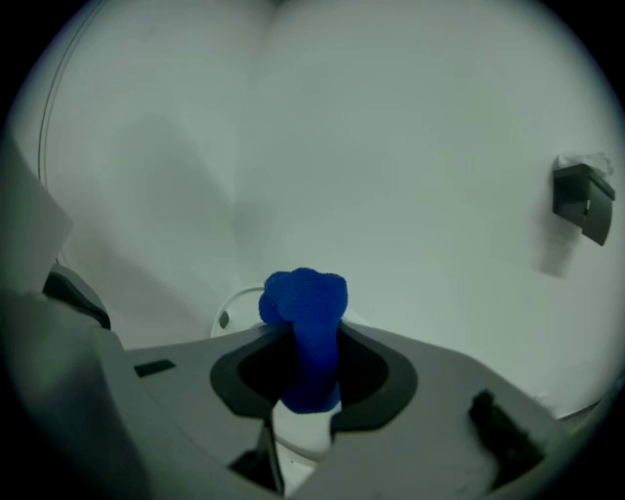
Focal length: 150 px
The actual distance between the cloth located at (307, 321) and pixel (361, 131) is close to 0.415 m.
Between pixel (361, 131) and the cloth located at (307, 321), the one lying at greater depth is pixel (361, 131).
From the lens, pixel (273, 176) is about 0.465 m away.
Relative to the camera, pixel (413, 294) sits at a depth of 0.306 m.
